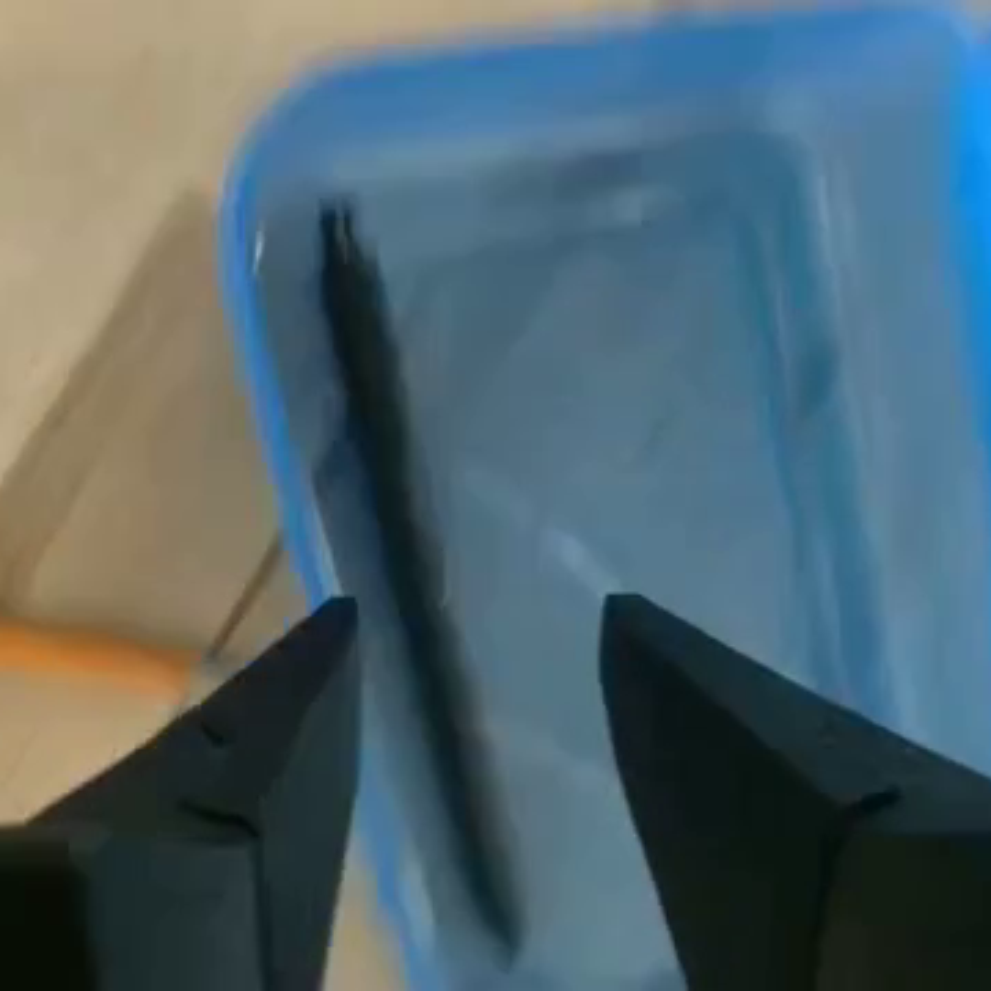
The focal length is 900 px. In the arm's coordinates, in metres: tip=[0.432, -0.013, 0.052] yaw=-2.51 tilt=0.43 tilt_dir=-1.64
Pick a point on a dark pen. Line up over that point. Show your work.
Dark pen: at (414, 571)
Spot straight below the gripper: (383, 582)
Gap right in the picture: about 0.006 m
Gap up in the picture: about 0.002 m
Picture right, in the arm's axes = (cos(yaw), sin(yaw)) = (cos(-2.51), sin(-2.51)) = (-0.807, -0.590)
Picture up, in the arm's axes = (-sin(yaw), cos(yaw)) = (0.590, -0.807)
Move = gap right * picture right + gap up * picture up = 0.006 * (-0.807, -0.590) + 0.002 * (0.590, -0.807) = (-0.004, -0.005) m
Goal = tip + move = (0.432, -0.013) + (-0.004, -0.005) = (0.428, -0.018) m
Distance to move = sqrt((-0.004)^2 + (-0.005)^2) = 0.006 m
Lined up already (within 0.02 m)? 0.006 < 0.02, so yes
